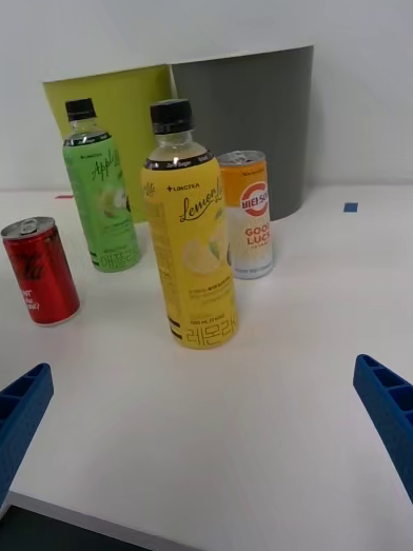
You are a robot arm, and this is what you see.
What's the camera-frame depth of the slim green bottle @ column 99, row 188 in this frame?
47.0 centimeters
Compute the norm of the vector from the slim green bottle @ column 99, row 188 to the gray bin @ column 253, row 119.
21.5 centimeters
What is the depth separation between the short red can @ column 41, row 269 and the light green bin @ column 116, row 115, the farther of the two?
16.5 centimeters
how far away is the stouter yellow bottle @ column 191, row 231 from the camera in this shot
31.4 centimeters
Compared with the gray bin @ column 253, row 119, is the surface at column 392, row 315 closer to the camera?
Yes
